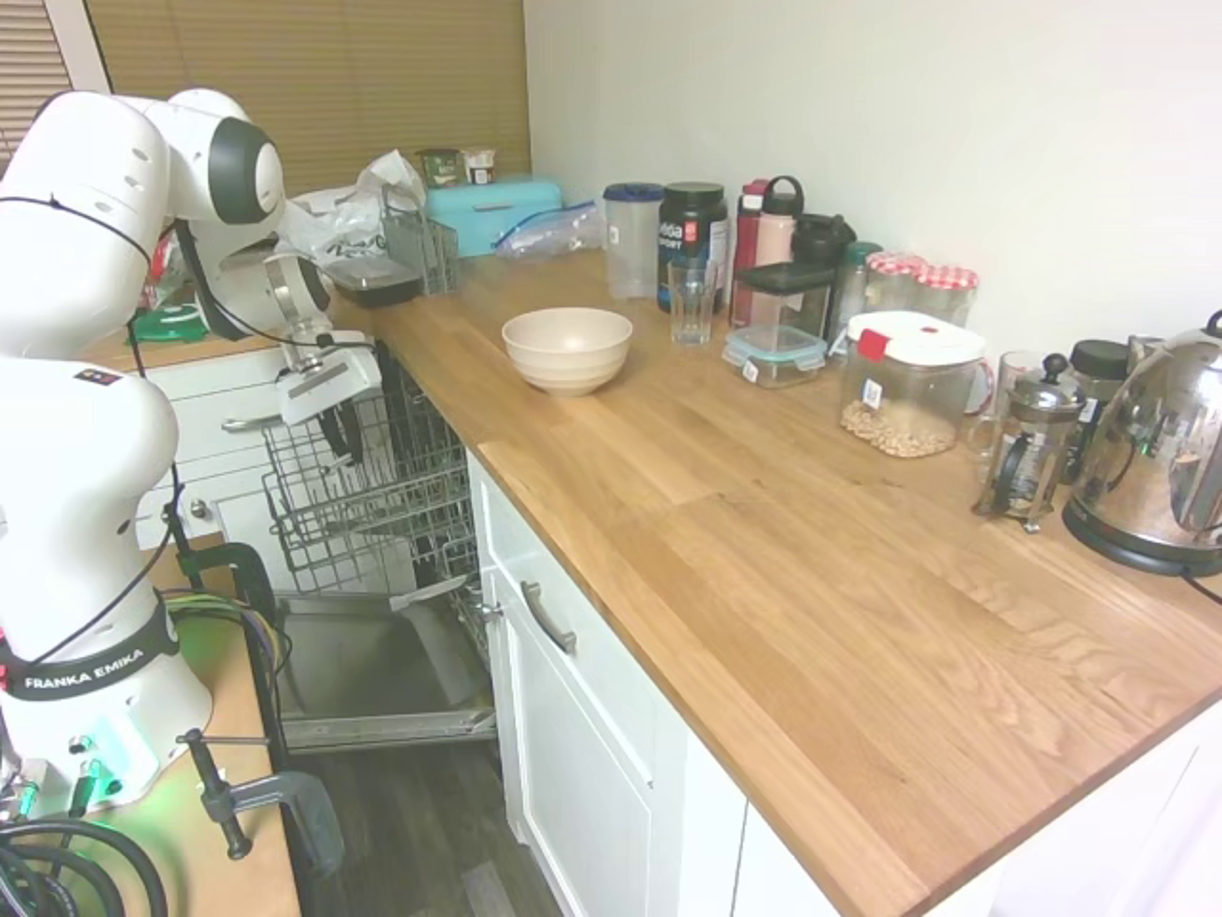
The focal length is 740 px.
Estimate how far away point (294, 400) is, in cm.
122.8
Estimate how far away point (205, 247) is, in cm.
93.2
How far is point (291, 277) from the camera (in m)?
1.091
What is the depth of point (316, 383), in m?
1.205
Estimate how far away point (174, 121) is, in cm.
70.1
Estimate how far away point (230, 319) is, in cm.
107.8
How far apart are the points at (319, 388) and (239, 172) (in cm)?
52.7
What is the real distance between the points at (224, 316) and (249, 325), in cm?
3.7
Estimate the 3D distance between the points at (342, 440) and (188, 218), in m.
0.414
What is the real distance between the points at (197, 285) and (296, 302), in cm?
13.7
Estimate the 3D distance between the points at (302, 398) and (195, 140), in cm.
56.9
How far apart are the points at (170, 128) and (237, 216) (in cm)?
9.2
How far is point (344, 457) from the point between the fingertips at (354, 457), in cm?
1.5
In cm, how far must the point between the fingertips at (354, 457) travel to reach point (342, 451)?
2.0
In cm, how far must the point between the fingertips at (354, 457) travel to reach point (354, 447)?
2.1
